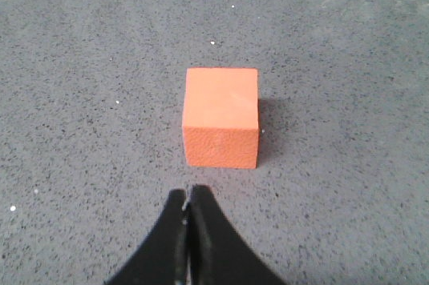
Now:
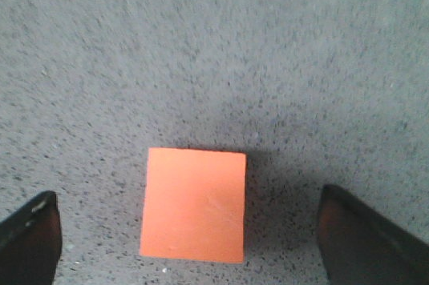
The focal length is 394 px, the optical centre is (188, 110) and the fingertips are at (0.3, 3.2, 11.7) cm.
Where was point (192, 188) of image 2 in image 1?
[218, 88]
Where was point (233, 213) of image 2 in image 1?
[249, 101]
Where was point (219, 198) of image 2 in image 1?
[238, 93]
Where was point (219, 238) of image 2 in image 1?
[239, 115]
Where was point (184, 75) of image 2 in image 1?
[213, 56]
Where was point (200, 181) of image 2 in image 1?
[224, 84]
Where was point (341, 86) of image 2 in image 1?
[336, 57]
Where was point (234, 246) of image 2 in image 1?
[251, 120]
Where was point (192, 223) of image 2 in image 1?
[220, 107]
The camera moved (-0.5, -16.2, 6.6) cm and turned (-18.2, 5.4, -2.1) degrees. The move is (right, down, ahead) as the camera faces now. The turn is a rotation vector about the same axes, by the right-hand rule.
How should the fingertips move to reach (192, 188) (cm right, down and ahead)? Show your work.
In image 1: (218, 88)
Lens distortion: small
Corrected for the turn = (218, 88) rotated by (18.2, -5.4, 2.1) degrees = (185, -44)
Disparity in y = -44 - 188 = -232 px
Pixels from centre = -44 - 110 = -154 px
Depth = (focal length × move down - pixels from centre × move ahead) / disparity = (394 × (-16.2) - (-154) × 6.6) / (-232) = (-6382.8 - (-1016.4)) / (-232) = -5366.4 / (-232) = 23.1 cm
Right of the camera = (x - centre x) × depth / focal length = (192 - 188) × 23.1 / 394 = 0.2 cm
Down from the camera = (y - centre y) × depth / focal length = (188 - 110) × 23.1 / 394 = 4.6 cm
From the fingertips = (right, down, depth) - fingertips = (0.2, 4.6, 23.1) - (0.3, 3.2, 11.7) = (-0.1, 1.4, 11.4) cm
Would the fingertips close on that exact spot? no
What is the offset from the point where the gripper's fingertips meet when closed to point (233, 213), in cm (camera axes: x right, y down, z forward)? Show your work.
In image 1: (249, 101)
Lens distortion: small
Corrected for the turn = (249, 101) rotated by (18.2, -5.4, 2.1) degrees = (216, -27)
Disparity in y = -27 - 213 = -240 px
Pixels from centre = -27 - 110 = -137 px
Depth = (focal length × move down - pixels from centre × move ahead) / disparity = (394 × (-16.2) - (-137) × 6.6) / (-240) = (-6382.8 - (-904.2)) / (-240) = -5478.6 / (-240) = 22.8 cm
Right of the camera = (x - centre x) × depth / focal length = (233 - 188) × 22.8 / 394 = 2.6 cm
Down from the camera = (y - centre y) × depth / focal length = (213 - 110) × 22.8 / 394 = 6.0 cm
From the fingertips = (right, down, depth) - fingertips = (2.6, 6.0, 22.8) - (0.3, 3.2, 11.7) = (2.3, 2.8, 11.1) cm
Would the fingertips close on that exact spot? no
